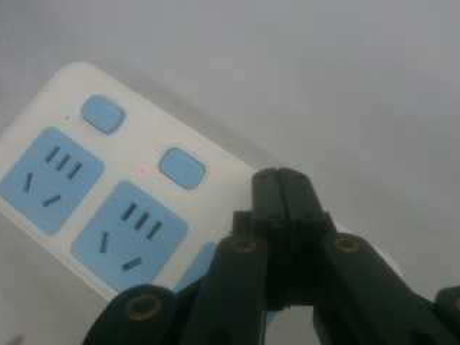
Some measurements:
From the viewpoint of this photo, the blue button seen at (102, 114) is 13 cm away.
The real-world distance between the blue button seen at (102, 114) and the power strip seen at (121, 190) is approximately 3 cm.
